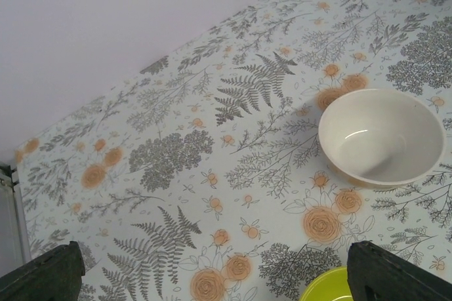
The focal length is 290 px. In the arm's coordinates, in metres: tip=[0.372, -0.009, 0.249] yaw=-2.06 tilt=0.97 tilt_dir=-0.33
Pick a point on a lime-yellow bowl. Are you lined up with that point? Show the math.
Lime-yellow bowl: pixel (325, 300)
Going straight down, the gripper lands at: (269, 298)
Gap right in the image ≈ 0.054 m
Gap up in the image ≈ -0.004 m
Image right, in the arm's axes = (cos(yaw), sin(yaw)) = (cos(-2.06), sin(-2.06)) = (-0.470, -0.883)
Image up, in the arm's axes = (-sin(yaw), cos(yaw)) = (0.883, -0.470)
Move = gap right * image right + gap up * image up = 0.054 * (-0.470, -0.883) + (-0.004) * (0.883, -0.470) = (-0.029, -0.046) m
New position = tip + move = (0.372, -0.009) + (-0.029, -0.046) = (0.343, -0.055) m
Length of the move = sqrt((-0.029)^2 + (-0.046)^2) = 0.054 m
Lined up (within 0.02 m)? 0.054 >= 0.02, so no
